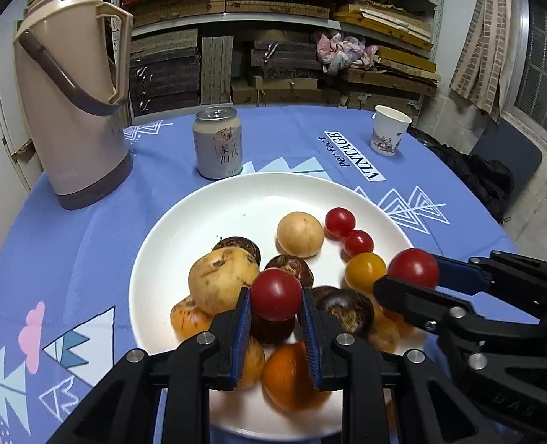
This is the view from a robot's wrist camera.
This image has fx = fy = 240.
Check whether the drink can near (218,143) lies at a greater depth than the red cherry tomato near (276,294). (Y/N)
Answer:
Y
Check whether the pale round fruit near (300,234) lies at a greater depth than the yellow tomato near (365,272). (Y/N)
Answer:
Y
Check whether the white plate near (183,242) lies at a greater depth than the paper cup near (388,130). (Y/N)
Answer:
N
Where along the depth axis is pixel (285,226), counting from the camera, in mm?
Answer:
213 mm
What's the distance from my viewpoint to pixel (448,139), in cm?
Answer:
122.4 cm
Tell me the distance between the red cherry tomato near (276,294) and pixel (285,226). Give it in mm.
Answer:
111 mm
